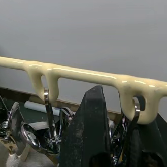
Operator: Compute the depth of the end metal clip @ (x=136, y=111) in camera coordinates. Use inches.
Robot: About 2.8 in.
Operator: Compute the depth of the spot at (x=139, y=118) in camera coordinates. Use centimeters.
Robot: 7.2 cm, roughly.
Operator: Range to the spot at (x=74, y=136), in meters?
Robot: The depth is 0.067 m.
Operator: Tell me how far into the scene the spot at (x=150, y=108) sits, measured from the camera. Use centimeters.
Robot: Roughly 7.0 cm from the viewpoint.
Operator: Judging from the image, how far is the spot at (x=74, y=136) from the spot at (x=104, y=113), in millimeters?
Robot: My estimate is 15 mm.
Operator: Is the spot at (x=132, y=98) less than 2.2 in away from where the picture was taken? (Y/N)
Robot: N
